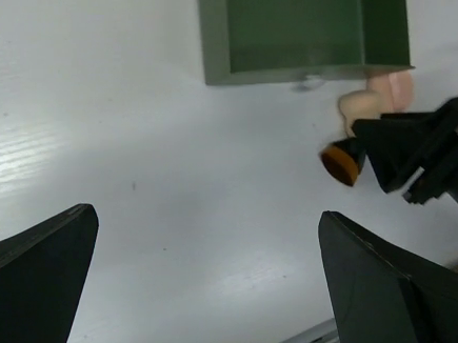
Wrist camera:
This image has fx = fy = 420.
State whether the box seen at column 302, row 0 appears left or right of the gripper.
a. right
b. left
a
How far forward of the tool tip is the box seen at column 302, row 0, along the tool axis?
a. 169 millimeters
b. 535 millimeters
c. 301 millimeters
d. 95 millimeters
c
